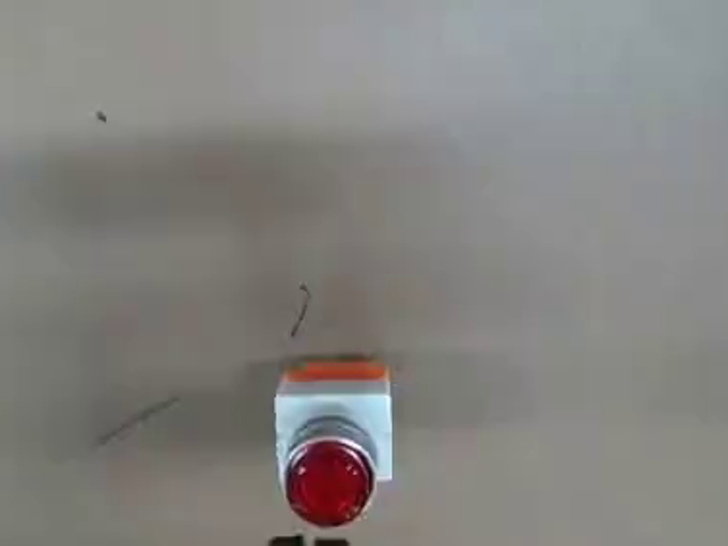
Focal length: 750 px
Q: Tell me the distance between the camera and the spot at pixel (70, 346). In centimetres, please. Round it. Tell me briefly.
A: 28 cm or so.
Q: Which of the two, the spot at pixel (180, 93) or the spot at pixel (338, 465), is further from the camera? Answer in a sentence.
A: I'd go with the spot at pixel (180, 93).
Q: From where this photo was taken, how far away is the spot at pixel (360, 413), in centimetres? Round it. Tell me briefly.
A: Looks like 23 cm.
